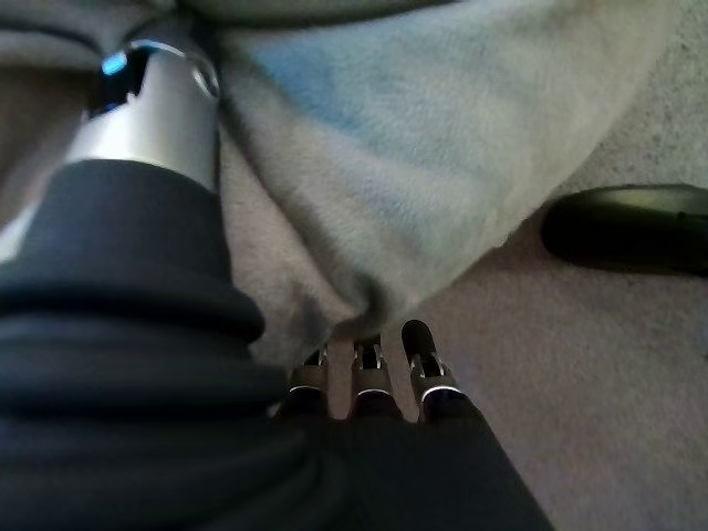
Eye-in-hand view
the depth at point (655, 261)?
roughly 27.7cm
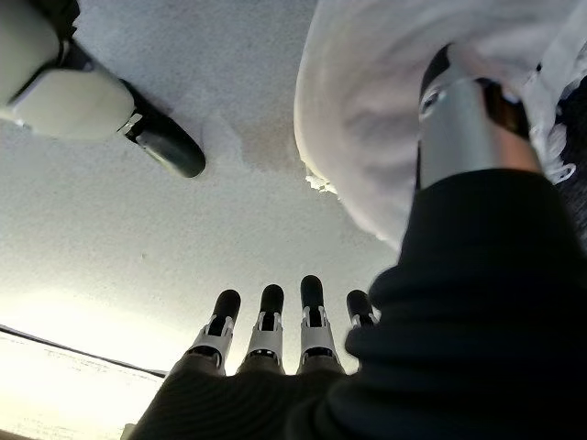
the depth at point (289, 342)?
roughly 59.7cm
